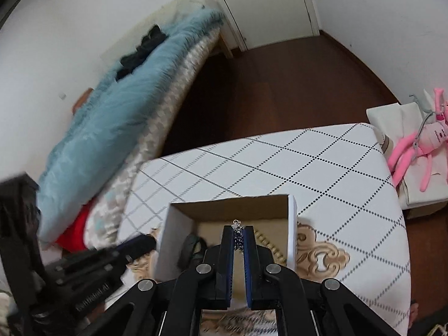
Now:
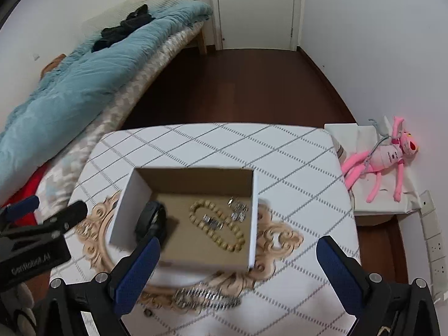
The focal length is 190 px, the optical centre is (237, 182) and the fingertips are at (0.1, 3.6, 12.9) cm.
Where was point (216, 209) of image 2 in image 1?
[258, 234]
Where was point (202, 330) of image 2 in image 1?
out of view
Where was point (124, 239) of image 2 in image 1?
[168, 271]
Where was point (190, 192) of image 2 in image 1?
[231, 219]
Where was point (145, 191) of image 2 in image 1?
[185, 223]
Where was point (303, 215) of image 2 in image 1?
[349, 232]
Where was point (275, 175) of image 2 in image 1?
[317, 189]
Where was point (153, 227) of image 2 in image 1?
[197, 257]
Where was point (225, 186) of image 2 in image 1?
[263, 211]
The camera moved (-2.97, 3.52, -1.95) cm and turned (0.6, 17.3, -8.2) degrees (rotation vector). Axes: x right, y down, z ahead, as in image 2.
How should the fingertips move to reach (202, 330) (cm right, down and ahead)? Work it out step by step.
Match in image 1: out of view, so can't triangulate
Depth ~ 18.9 cm
Right of the camera ~ -4.6 cm
Down from the camera ~ 19.3 cm
Offset = (right, down, depth) - fingertips = (-4.6, 19.3, 18.9) - (0.1, 3.6, 12.9) = (-4.7, 15.7, 6.0) cm
If I closed now, would that point be between the fingertips? no
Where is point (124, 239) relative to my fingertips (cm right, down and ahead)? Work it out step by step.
Match in image 1: (168, 271)
Lens distortion: too large to triangulate
Depth ~ 21.4 cm
Right of the camera ~ -15.3 cm
Down from the camera ~ 7.7 cm
Offset = (right, down, depth) - fingertips = (-15.3, 7.7, 21.4) - (0.1, 3.6, 12.9) = (-15.4, 4.1, 8.5) cm
If I closed now, would that point be between the fingertips? no
